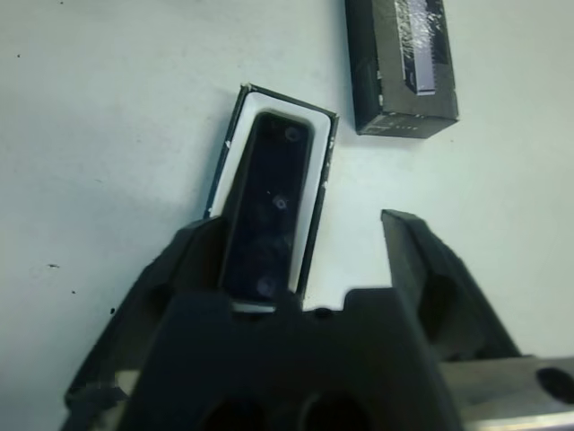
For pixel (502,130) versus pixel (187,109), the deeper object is pixel (502,130).
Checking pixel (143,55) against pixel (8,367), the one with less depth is pixel (8,367).
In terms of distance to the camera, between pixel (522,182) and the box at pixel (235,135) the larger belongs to pixel (522,182).
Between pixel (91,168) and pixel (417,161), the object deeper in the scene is pixel (417,161).
